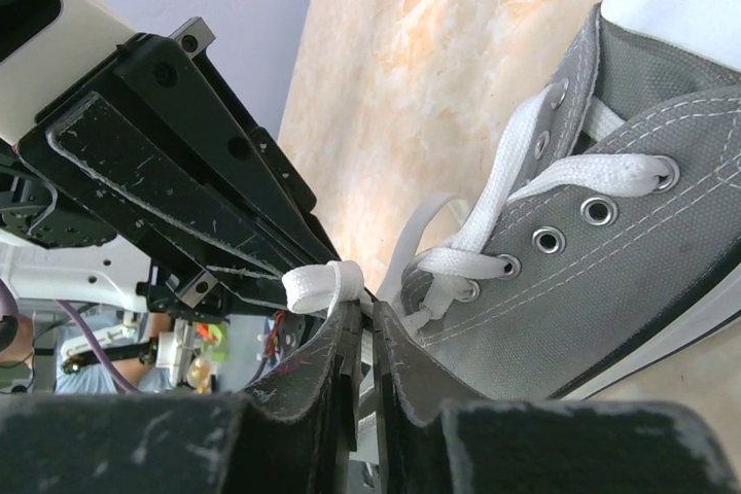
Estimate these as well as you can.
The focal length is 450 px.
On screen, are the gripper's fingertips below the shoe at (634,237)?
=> Yes
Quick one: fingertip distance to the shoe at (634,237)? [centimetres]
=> Approx. 8.3 cm
